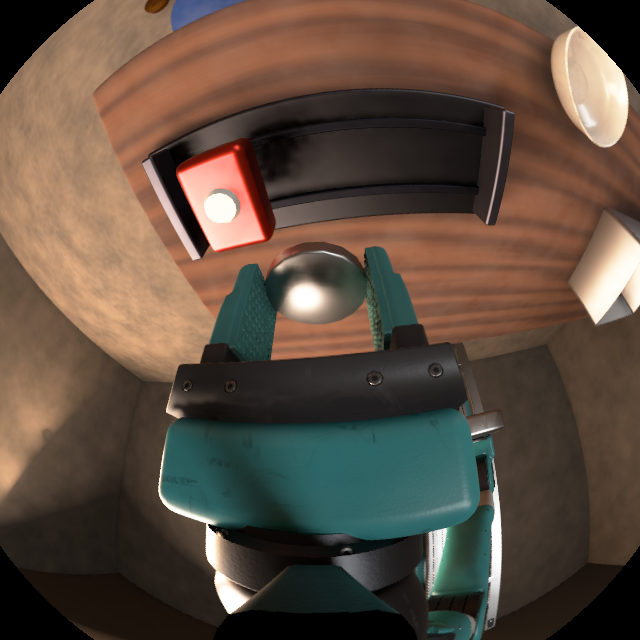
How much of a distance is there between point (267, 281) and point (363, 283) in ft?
0.162

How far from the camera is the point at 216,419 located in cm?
6.3

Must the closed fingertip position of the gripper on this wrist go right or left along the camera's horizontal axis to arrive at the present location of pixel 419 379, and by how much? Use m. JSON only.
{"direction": "right", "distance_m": 0.030}

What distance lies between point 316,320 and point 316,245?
0.154ft

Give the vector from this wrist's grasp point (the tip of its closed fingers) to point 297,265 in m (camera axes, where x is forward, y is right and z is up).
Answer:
(-0.021, -0.008, 0.004)

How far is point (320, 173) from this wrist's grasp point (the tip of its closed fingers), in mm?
140

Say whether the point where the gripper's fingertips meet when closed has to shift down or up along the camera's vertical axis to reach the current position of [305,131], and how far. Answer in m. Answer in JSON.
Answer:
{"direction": "up", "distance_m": 0.143}

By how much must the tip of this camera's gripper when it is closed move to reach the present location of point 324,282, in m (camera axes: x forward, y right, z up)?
(-0.016, 0.005, -0.003)

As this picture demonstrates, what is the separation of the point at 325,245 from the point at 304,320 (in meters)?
0.049

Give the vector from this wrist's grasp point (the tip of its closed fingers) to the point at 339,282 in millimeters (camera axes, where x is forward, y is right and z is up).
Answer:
(-15, 12, -3)

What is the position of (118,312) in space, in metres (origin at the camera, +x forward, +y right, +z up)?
(1.467, -1.683, 0.063)

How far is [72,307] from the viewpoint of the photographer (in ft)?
4.548

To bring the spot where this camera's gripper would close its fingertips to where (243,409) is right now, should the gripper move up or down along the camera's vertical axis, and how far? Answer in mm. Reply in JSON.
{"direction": "down", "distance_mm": 47}

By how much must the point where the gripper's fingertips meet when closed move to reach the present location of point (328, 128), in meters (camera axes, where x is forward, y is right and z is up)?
(0.028, 0.010, 0.145)

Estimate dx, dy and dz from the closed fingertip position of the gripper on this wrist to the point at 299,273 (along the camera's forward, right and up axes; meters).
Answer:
(-0.019, -0.007, 0.001)

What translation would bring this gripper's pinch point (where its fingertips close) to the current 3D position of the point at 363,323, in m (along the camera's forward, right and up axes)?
(0.282, 0.079, -0.028)

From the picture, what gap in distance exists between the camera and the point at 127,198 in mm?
789

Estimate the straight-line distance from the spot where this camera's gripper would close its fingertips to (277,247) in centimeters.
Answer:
18.0

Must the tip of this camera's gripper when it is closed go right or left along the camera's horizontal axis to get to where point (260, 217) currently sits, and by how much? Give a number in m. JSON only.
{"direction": "left", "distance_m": 0.044}

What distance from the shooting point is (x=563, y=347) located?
1651mm
